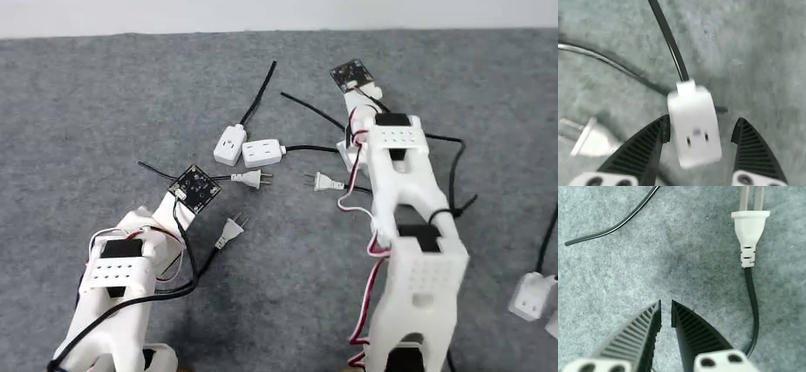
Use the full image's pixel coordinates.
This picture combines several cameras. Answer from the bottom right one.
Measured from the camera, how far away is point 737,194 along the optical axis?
0.129 meters

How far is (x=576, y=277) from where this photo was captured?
17.7cm

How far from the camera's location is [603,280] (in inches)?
6.62

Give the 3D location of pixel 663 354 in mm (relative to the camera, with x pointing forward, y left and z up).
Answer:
(156, 16, -67)

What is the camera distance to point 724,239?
0.135 meters

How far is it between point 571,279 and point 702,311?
136 millimetres

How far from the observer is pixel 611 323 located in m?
0.169

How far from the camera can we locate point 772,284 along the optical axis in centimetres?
12.7

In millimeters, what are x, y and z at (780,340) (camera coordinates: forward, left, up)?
(128, -72, -44)

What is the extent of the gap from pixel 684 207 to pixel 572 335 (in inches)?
6.71

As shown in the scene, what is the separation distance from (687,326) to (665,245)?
77 mm

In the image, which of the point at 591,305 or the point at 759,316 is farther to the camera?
the point at 591,305

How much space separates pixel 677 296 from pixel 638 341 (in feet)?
0.228

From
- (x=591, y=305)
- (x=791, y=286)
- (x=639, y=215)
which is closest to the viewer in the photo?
(x=791, y=286)

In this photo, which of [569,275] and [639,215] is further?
[569,275]

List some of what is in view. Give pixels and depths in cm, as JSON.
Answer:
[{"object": "white two-prong plug", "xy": [750, 222], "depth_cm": 11.6}]

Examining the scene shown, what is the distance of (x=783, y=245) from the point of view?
12.3cm

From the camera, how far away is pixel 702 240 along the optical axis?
5.49 inches
